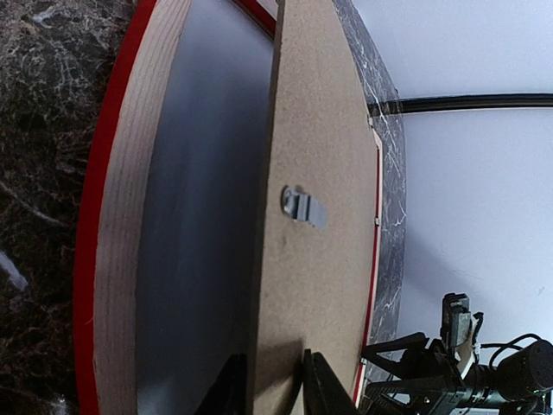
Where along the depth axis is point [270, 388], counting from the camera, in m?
Maybe 0.07 m.
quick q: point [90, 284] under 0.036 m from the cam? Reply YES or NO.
NO
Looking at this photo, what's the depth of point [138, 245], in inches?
I'd estimate 4 in.
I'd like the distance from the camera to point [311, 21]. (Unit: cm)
Depth: 10 cm.
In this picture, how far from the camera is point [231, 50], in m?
Approximately 0.15 m.
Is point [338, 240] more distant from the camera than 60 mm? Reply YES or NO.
YES
